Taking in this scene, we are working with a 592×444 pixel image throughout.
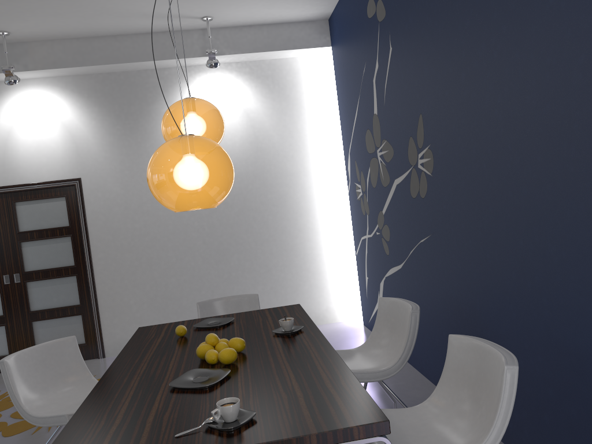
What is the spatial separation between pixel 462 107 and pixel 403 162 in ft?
3.54

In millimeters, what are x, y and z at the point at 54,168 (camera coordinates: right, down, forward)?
(-2699, -597, 5719)

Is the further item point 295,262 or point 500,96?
point 295,262

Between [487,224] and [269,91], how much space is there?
12.5 ft

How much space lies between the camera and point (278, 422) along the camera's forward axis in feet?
5.64

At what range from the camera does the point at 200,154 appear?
6.51ft

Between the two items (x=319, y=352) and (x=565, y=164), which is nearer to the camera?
(x=565, y=164)

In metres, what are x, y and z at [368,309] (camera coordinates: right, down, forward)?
(0.79, 0.95, 5.61)

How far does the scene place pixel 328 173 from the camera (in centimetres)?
614

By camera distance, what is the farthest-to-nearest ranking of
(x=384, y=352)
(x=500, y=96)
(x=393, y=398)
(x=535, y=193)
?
(x=393, y=398), (x=384, y=352), (x=500, y=96), (x=535, y=193)

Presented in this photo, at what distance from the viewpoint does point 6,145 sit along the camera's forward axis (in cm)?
565

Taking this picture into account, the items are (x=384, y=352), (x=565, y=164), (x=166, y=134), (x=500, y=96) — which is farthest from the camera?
(x=384, y=352)

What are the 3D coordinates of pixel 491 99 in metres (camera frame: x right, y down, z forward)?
(0.99, -0.62, 2.60)

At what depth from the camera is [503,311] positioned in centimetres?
274

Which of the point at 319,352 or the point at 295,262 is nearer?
the point at 319,352

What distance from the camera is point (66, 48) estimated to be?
5.42 metres

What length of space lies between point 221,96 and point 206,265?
6.48 feet

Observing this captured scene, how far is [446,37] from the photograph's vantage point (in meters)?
3.00

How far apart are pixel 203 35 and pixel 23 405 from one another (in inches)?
162

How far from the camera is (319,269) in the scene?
6151 millimetres

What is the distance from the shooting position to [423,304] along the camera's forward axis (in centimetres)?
392

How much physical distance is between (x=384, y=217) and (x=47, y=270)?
3.81 m

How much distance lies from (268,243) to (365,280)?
123 cm
